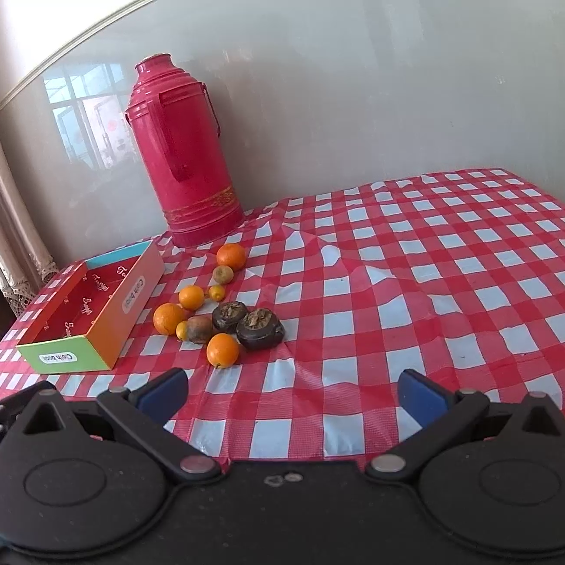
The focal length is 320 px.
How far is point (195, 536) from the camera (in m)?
0.038
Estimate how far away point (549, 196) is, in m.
0.415
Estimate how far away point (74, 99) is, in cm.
50.7
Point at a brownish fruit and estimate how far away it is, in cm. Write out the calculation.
Pixel: (199, 330)
Edge pixels: (199, 315), (199, 343)
Span in the image = 343 - 315 = 28 px
Actual span: about 2.9 cm
Distance = focal length * actual span / span in the image = 320 * 2.9 / 28 = 33.1 cm
